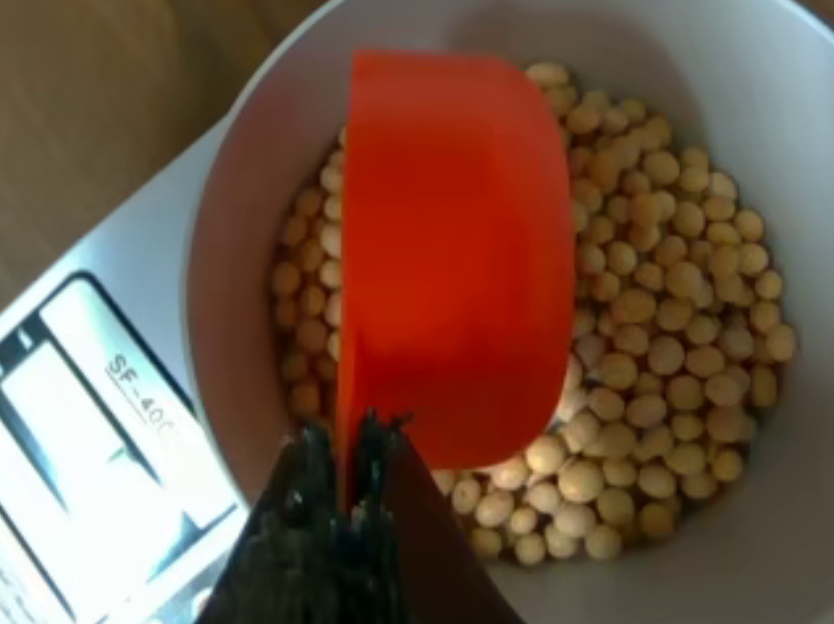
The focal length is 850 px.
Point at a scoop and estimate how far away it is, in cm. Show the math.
Pixel: (455, 171)
Endpoints: (451, 468), (464, 57)
Size in pixels = √((464 − 451)² + (468 − 57)²) = 411 px
Real size ≈ 5.6 cm
Depth = focal length × real size / size in pixels = 850 × 5.6 / 411 = 11.6 cm
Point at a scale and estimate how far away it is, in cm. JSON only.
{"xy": [72, 444], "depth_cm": 20.3}
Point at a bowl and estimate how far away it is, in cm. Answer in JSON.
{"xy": [672, 27], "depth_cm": 15.5}
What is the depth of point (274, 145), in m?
0.15
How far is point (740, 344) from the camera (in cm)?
15.8
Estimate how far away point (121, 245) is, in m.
0.20
